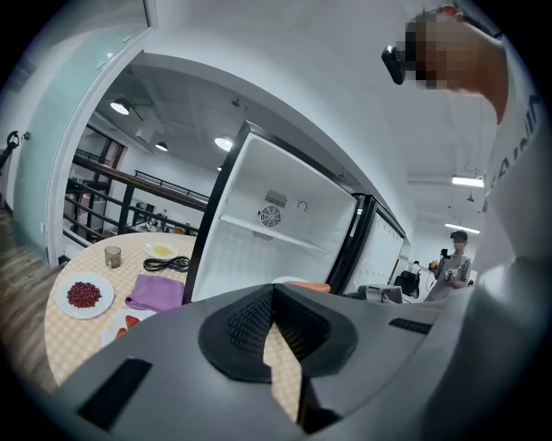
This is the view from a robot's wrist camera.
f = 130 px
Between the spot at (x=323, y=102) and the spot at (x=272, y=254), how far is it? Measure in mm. 1712
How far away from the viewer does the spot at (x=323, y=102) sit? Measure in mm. 1138
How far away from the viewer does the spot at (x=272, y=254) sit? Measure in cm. 52.7
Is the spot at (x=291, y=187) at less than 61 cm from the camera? yes
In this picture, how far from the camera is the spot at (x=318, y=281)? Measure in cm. 40.0
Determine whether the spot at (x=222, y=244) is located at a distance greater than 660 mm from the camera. no
